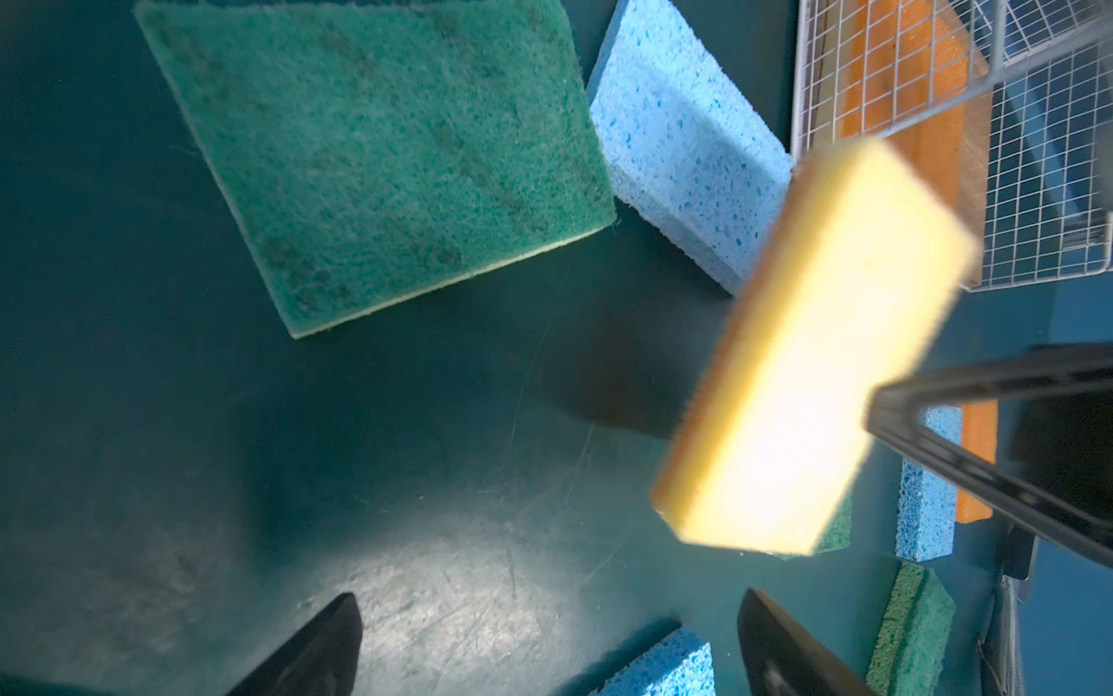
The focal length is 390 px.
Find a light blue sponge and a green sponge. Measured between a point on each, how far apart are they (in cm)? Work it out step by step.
Light blue sponge: at (674, 670), depth ≈ 16.9 cm
Green sponge: at (396, 131), depth ≈ 10.6 cm
Gap in the image plane ≈ 20.6 cm
Depth gap = 16.9 − 10.6 = 6.3 cm
Total distance = √(gap in the image plane² + depth gap²) = √(20.6² + 6.3²) = 21.5 cm
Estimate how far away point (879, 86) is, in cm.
19.4
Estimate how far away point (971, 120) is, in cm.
32.8
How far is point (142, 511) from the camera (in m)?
0.10
